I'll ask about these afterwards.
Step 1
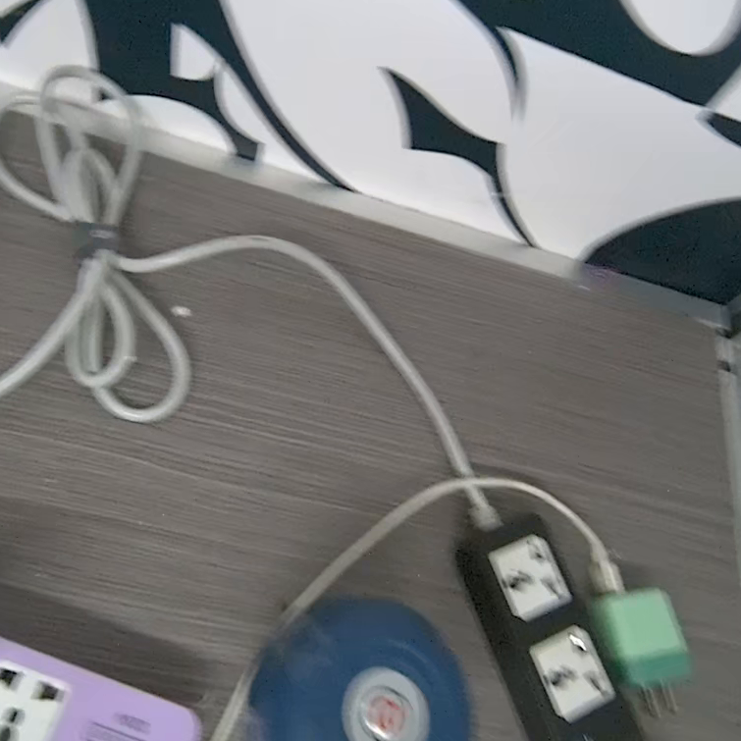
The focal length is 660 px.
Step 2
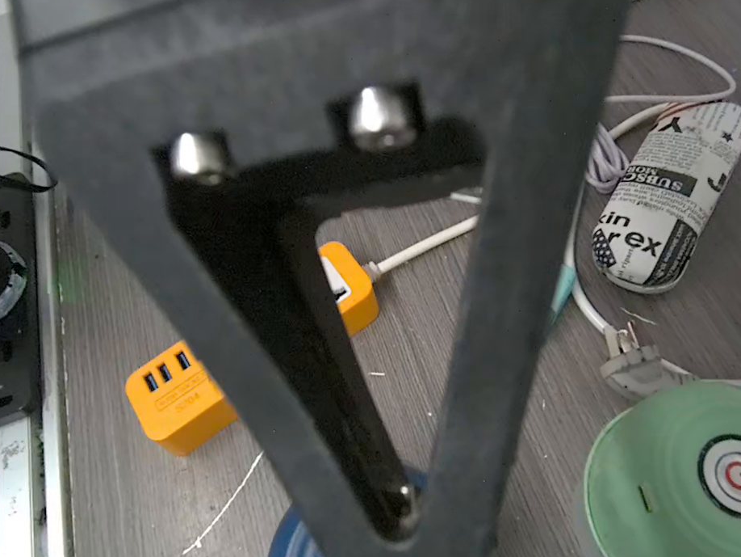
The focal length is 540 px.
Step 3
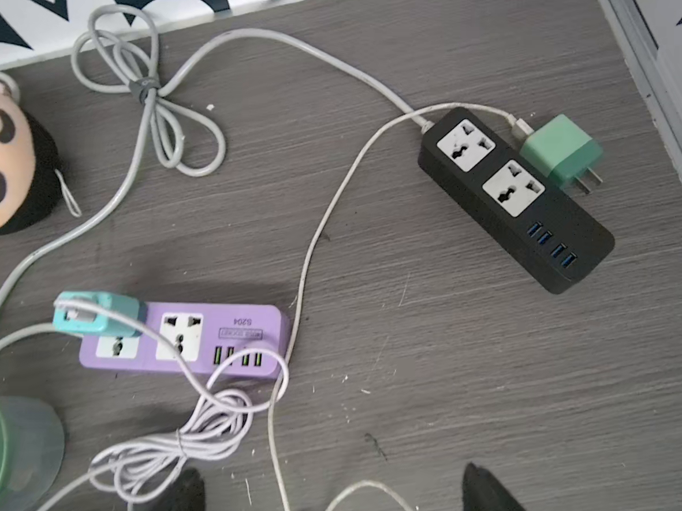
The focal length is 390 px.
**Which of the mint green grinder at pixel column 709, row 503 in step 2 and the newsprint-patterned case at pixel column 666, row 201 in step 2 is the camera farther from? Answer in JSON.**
{"estimate": "newsprint-patterned case"}

